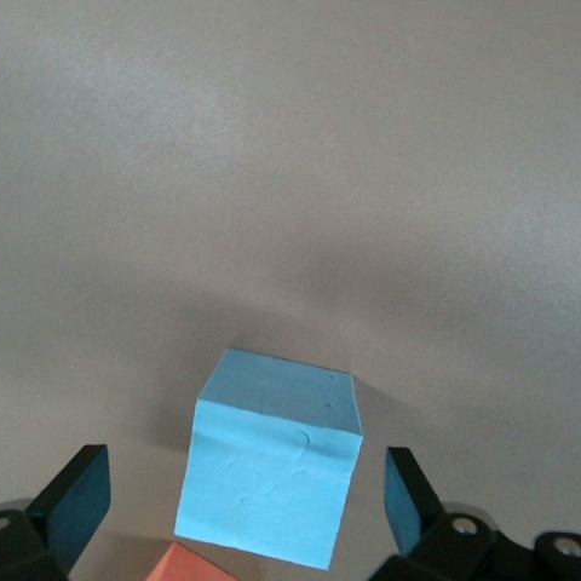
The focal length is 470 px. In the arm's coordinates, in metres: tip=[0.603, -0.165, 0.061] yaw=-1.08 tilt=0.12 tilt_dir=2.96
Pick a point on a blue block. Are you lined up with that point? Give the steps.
Blue block: pixel (276, 430)
Going straight down, the gripper lands at: (249, 460)
Gap right in the picture: about 0.010 m
Gap up in the picture: about 0.013 m
Picture right, in the arm's axes = (cos(yaw), sin(yaw)) = (cos(-1.08), sin(-1.08)) = (0.471, -0.882)
Picture up, in the arm's axes = (-sin(yaw), cos(yaw)) = (0.882, 0.471)
Move = gap right * picture right + gap up * picture up = 0.010 * (0.471, -0.882) + 0.013 * (0.882, 0.471) = (0.016, -0.003) m
New position = tip + move = (0.603, -0.165) + (0.016, -0.003) = (0.619, -0.168) m
Distance to move = sqrt(0.016^2 + (-0.003)^2) = 0.016 m
Lined up (within 0.02 m)? 0.016 < 0.02, so yes
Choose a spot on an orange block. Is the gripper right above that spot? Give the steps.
Orange block: pixel (179, 563)
Going straight down, the gripper lands at: (249, 460)
Gap right in the picture: about -0.046 m
Gap up in the picture: about -0.088 m
Picture right, in the arm's axes = (cos(yaw), sin(yaw)) = (cos(-1.08), sin(-1.08)) = (0.471, -0.882)
Picture up, in the arm's axes = (-sin(yaw), cos(yaw)) = (0.882, 0.471)
Move = gap right * picture right + gap up * picture up = -0.046 * (0.471, -0.882) + (-0.088) * (0.882, 0.471) = (-0.099, -0.001) m
New position = tip + move = (0.603, -0.165) + (-0.099, -0.001) = (0.504, -0.166) m
Distance to move = sqrt((-0.099)^2 + (-0.001)^2) = 0.099 m
Lined up (within 0.02 m)? 0.099 >= 0.02, so no
